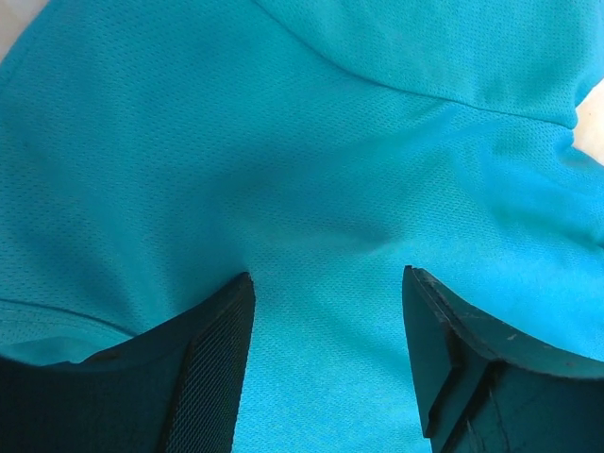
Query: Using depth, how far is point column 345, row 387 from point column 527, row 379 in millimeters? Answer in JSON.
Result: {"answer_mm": 133}
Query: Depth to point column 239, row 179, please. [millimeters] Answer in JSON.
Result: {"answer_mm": 142}
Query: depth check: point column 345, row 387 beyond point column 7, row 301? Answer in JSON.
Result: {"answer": true}
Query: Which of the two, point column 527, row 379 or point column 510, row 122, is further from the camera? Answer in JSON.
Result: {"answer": "point column 510, row 122"}
